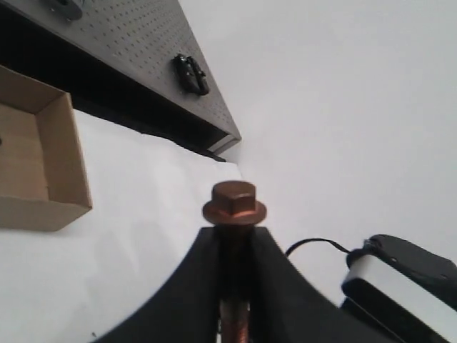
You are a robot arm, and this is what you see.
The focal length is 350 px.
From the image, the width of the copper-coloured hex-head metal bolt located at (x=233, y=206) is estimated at 0.7 in.
